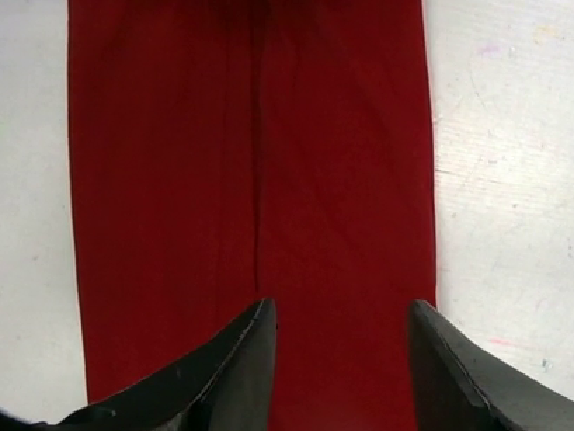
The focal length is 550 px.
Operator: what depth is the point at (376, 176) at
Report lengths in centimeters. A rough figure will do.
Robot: That's 36 centimeters.
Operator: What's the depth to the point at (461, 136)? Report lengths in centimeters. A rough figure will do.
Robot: The point at (461, 136) sits about 35 centimeters away.
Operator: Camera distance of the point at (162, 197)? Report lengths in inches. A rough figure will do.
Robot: I'd say 15 inches.
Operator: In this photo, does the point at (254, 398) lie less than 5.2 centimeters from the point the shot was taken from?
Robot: no
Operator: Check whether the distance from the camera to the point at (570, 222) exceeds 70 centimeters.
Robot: no
